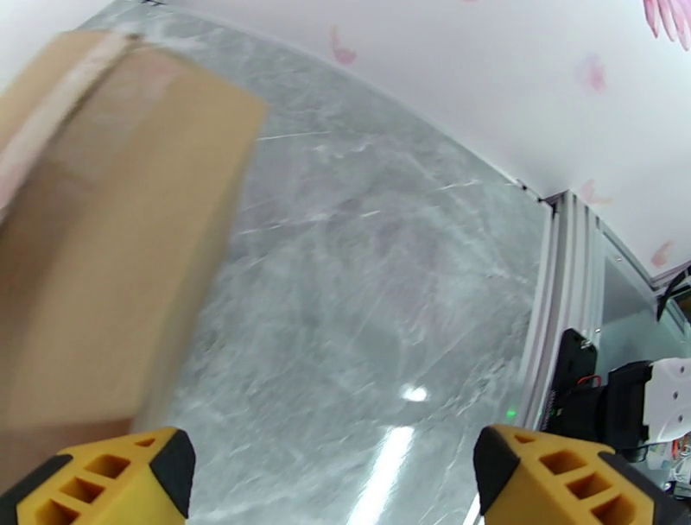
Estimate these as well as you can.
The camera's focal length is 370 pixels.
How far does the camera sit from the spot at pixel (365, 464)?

9.8 inches

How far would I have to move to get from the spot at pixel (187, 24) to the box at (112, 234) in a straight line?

16.7 inches

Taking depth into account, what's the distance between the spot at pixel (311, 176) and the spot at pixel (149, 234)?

9.2 inches

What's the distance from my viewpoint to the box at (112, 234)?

3.6 inches

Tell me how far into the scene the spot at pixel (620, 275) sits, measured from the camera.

16.6 inches

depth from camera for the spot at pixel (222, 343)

9.9 inches

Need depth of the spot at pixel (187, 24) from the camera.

13.9 inches

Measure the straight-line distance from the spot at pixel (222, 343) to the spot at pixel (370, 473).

5.9 inches

